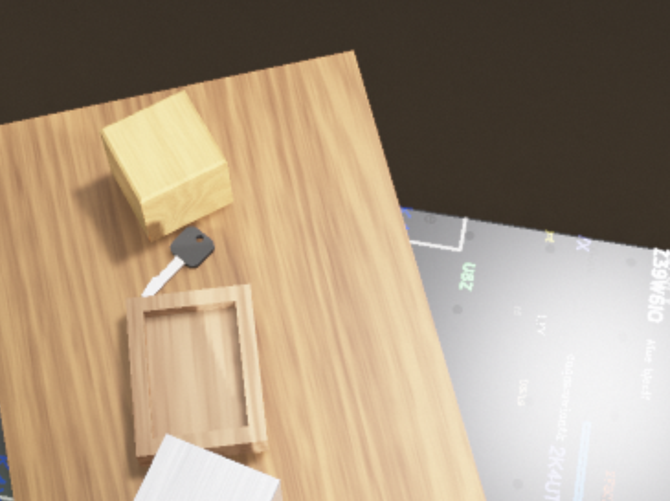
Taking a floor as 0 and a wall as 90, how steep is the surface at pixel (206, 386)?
approximately 0 deg

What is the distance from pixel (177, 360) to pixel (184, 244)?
approximately 0.063 m

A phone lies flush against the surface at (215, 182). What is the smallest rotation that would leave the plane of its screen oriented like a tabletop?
approximately 90 deg

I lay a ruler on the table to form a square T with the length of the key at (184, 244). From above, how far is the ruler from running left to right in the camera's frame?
approximately 41 deg

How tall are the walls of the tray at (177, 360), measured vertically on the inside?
approximately 0.008 m

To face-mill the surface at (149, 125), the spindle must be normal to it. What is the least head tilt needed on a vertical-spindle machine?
approximately 0 deg

